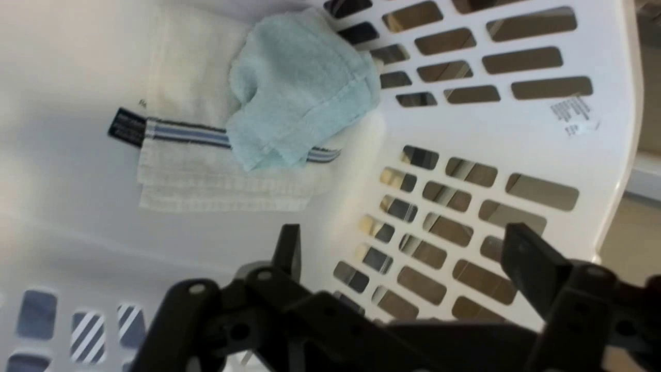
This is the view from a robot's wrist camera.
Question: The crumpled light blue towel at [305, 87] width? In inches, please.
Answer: 5 in

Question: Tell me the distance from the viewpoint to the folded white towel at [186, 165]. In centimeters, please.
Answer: 35 cm

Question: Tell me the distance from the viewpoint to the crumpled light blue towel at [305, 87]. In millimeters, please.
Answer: 329 mm

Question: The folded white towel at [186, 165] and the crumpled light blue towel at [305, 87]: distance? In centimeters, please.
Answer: 13 cm

